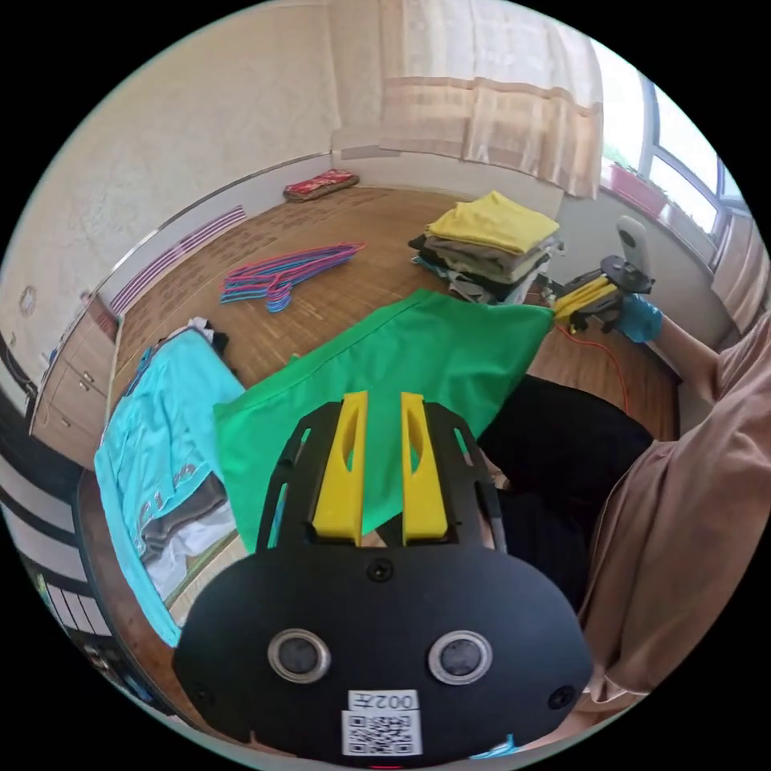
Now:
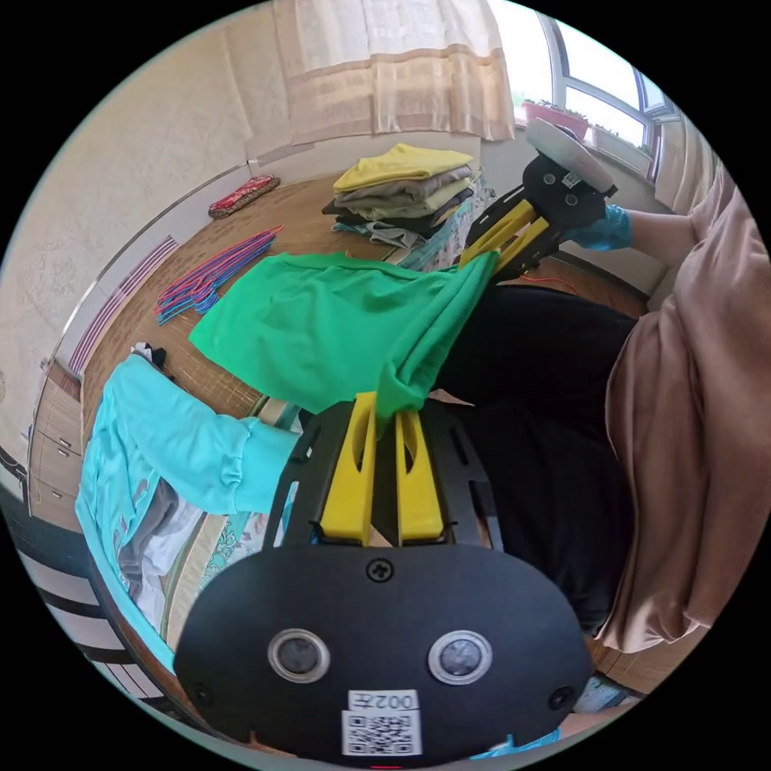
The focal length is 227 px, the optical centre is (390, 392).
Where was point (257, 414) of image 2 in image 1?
hidden
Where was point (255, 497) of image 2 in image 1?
hidden
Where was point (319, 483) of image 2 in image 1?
on the gripper
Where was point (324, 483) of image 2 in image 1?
on the gripper
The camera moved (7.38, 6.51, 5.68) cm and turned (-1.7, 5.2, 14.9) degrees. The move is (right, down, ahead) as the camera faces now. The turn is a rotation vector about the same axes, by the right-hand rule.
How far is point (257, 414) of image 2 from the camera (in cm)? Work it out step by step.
Match in image 1: hidden, so can't triangulate
Depth by eye ≈ 29.0 cm
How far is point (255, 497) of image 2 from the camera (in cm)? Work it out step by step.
Match in image 1: hidden, so can't triangulate
Depth by eye ≈ 22.8 cm
